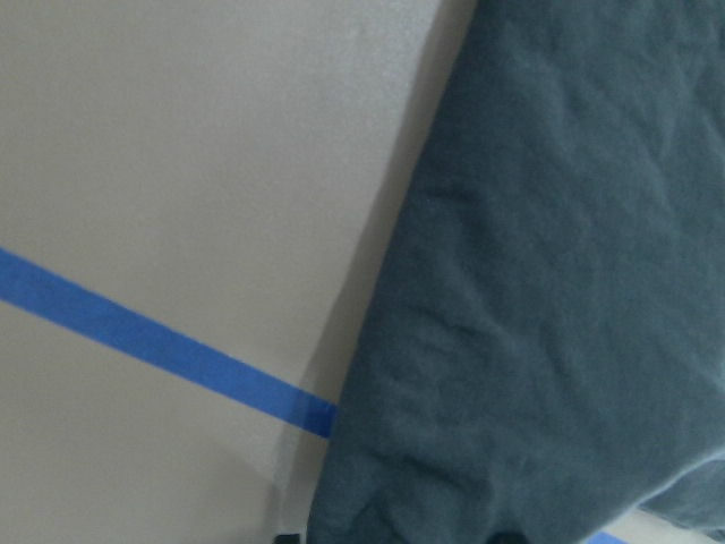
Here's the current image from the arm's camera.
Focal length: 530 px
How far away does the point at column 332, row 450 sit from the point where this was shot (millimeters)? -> around 147 millimeters
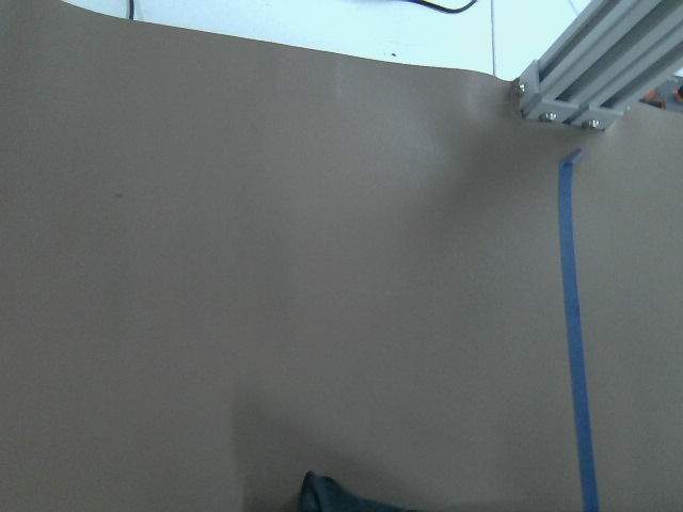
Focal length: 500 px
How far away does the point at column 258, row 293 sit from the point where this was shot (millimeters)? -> around 285 millimeters
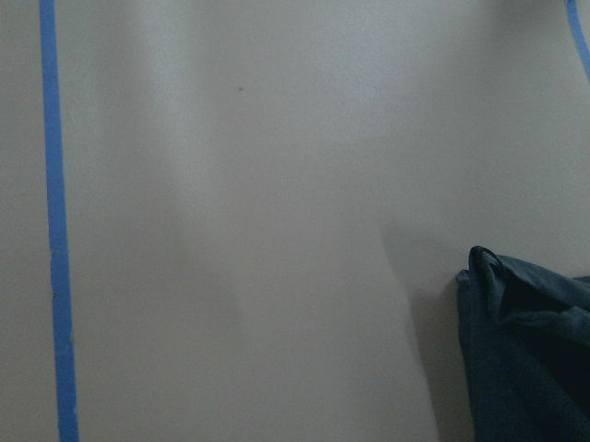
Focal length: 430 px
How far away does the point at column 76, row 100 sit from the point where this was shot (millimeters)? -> around 279 millimeters
